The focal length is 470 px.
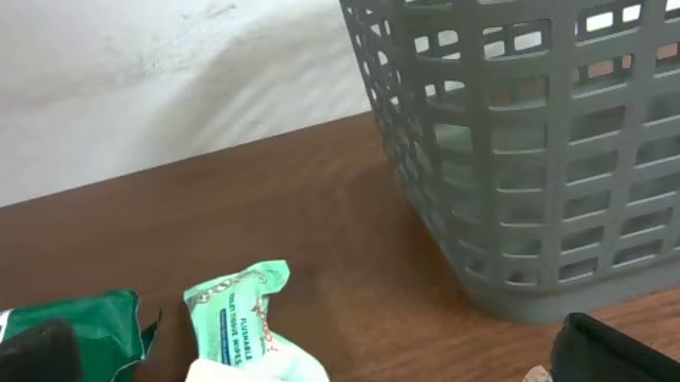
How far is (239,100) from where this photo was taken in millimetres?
596

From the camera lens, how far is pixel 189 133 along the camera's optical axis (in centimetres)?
60.9

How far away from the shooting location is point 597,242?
252mm

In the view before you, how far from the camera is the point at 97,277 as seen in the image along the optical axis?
0.43 m

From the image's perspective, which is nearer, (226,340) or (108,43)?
(226,340)

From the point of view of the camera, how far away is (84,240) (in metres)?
0.50

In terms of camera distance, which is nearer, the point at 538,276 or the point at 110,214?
the point at 538,276

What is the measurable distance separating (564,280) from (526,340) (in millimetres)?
46

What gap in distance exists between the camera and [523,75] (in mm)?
184

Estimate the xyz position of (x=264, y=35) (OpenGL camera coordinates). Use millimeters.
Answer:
(-92, 189, -560)

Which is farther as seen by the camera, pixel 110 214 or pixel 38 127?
pixel 38 127

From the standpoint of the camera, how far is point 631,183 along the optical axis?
0.742 feet

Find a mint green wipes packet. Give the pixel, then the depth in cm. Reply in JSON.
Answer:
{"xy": [238, 316], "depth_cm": 28.9}

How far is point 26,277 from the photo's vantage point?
0.46 meters

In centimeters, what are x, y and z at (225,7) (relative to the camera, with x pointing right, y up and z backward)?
(-13.5, 21.5, -53.8)

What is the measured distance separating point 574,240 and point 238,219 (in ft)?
1.02

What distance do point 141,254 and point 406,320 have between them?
273 mm

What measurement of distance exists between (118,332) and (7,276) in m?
0.28
